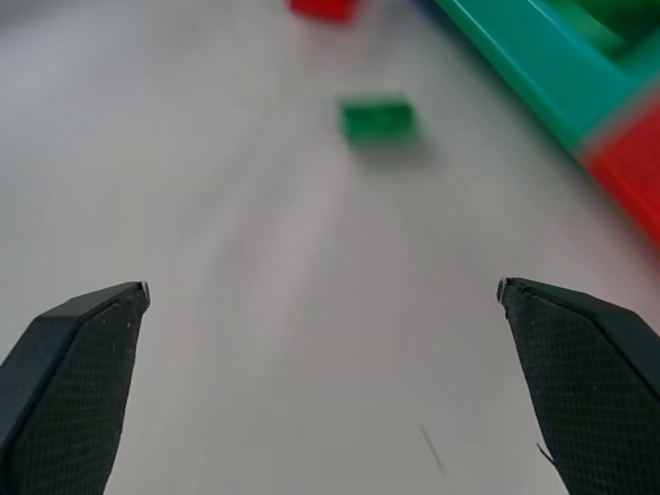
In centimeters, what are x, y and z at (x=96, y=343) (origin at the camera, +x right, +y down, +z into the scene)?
(-3.5, 1.4, 7.5)

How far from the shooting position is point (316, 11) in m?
0.272

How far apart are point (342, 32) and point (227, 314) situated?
17.1 cm

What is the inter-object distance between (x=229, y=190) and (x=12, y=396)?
0.163m

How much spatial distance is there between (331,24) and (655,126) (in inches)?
6.55

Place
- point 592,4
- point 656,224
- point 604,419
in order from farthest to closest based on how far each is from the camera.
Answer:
point 592,4
point 656,224
point 604,419

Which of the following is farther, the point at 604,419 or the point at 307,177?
the point at 307,177

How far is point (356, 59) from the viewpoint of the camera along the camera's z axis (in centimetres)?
26.3

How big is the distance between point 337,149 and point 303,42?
80mm

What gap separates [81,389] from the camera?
6.9 cm

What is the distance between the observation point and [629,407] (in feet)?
0.221

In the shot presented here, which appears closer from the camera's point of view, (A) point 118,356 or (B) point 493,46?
(A) point 118,356

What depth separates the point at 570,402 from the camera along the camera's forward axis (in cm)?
8.1

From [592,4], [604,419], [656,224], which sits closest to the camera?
[604,419]

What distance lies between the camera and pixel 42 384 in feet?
0.198

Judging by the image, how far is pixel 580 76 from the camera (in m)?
0.197

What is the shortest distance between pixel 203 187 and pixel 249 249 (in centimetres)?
3.7

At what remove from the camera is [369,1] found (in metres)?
0.289

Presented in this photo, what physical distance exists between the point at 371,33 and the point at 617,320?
23.3 centimetres

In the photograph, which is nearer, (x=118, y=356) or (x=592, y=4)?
(x=118, y=356)

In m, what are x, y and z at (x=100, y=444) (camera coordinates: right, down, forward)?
(-0.035, 0.030, 0.076)

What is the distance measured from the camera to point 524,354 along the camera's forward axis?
0.097 meters

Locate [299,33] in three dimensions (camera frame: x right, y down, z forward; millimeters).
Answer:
(-17, -115, 277)
